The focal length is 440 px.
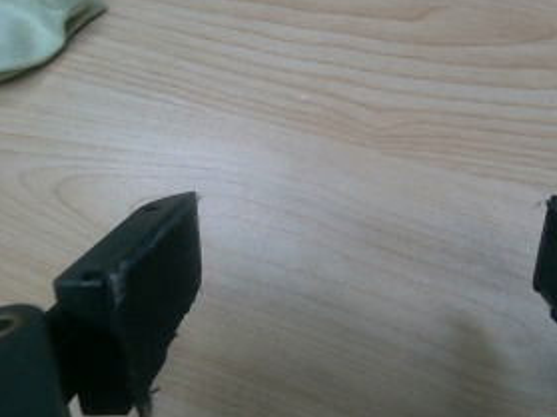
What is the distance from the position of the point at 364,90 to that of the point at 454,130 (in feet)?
0.122

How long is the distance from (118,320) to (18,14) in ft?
0.620

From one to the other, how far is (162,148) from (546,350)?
0.137m

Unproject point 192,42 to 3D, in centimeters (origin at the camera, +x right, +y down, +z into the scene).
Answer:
(-3.6, -7.1, 18.8)

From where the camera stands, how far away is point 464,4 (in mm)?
183

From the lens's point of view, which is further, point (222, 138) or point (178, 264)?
point (222, 138)

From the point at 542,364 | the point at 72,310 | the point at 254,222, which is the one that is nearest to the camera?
the point at 72,310

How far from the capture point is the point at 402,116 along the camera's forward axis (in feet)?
0.507

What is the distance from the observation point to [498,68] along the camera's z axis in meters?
0.161

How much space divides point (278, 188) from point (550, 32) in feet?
0.439

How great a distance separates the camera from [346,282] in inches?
4.95

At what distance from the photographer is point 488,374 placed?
108 mm

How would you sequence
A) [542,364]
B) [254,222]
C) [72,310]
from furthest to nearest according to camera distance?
[254,222], [542,364], [72,310]

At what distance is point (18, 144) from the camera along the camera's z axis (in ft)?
0.556

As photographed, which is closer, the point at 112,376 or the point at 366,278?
the point at 112,376

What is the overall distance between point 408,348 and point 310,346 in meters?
0.026

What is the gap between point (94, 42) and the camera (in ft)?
0.641

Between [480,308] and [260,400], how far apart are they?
0.211 ft

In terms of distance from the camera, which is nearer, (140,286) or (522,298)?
(140,286)

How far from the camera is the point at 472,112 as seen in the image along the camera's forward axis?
0.151 m

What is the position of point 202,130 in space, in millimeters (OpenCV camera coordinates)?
(-27, -29, 162)

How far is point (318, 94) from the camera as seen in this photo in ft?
0.540

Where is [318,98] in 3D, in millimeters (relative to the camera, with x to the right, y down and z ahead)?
(15, -42, 163)
